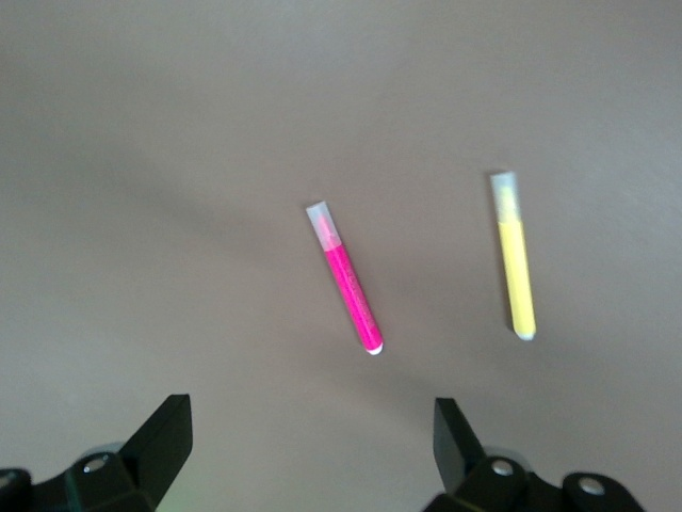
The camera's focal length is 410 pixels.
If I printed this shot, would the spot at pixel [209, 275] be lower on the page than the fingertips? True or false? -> False.
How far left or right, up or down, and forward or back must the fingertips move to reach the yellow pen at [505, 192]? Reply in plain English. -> I'd say 5.0 inches to the right, 3.6 inches up and 5.5 inches forward.
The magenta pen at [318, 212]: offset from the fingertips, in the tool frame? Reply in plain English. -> In the end effector's own frame, reaching the magenta pen at [318, 212] takes a move of 0.3 inches to the left, 3.0 inches up and 6.2 inches forward.
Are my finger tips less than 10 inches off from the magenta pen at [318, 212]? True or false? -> true
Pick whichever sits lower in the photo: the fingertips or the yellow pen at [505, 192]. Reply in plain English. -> In the photo, the fingertips appear lower than the yellow pen at [505, 192].
